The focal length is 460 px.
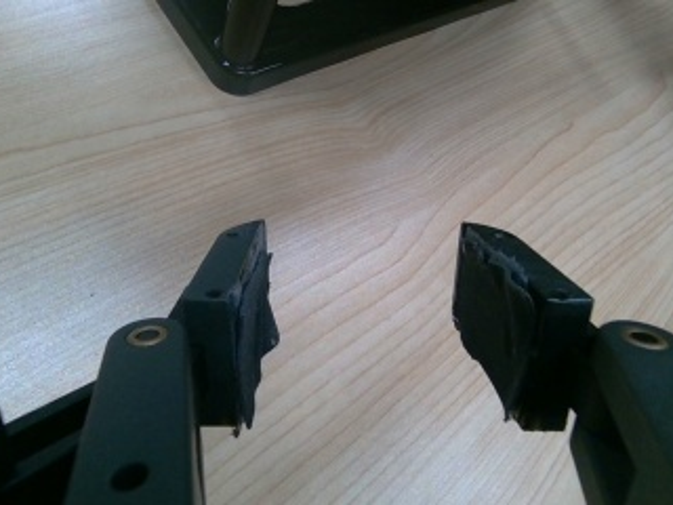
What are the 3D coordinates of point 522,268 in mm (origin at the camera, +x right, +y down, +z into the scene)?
(33, 3, 82)

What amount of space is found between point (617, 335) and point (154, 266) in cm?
13.6

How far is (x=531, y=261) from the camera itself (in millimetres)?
84

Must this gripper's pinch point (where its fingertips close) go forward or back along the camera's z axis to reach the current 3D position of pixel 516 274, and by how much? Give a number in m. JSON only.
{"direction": "back", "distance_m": 0.030}

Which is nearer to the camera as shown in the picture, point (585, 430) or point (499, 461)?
point (585, 430)

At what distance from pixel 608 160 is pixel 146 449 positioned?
1.014 ft

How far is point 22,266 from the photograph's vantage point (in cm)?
13.9

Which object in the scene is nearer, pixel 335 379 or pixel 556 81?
pixel 335 379

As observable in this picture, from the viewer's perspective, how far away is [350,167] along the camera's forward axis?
20.5 centimetres

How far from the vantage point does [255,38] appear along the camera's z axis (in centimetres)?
17.3

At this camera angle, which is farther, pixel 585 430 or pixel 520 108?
pixel 520 108

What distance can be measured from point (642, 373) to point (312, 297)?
0.406ft

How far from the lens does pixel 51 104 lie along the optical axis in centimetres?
16.1

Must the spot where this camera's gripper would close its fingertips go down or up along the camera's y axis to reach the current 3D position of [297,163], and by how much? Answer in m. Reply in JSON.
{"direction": "up", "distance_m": 0.040}

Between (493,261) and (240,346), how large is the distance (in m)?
0.050

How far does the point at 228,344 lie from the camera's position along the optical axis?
74 mm

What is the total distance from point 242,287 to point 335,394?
0.096 m

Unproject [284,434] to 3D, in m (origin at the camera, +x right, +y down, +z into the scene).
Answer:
(-0.018, 0.062, 0.153)

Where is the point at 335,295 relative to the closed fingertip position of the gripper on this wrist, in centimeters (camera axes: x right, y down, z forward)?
(-0.6, 1.5, 6.7)

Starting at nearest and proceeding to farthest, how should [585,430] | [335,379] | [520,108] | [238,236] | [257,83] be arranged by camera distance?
[585,430] < [238,236] < [335,379] < [257,83] < [520,108]

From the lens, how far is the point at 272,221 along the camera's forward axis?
0.180 meters

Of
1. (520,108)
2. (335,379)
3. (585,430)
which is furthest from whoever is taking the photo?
(520,108)

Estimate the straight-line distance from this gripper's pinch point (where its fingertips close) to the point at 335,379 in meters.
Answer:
0.071

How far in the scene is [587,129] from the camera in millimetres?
287

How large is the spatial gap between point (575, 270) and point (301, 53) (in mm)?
172

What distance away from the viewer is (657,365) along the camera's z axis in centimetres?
6.4

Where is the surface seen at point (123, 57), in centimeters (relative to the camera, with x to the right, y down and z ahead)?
(-8.6, -7.8, 17.9)
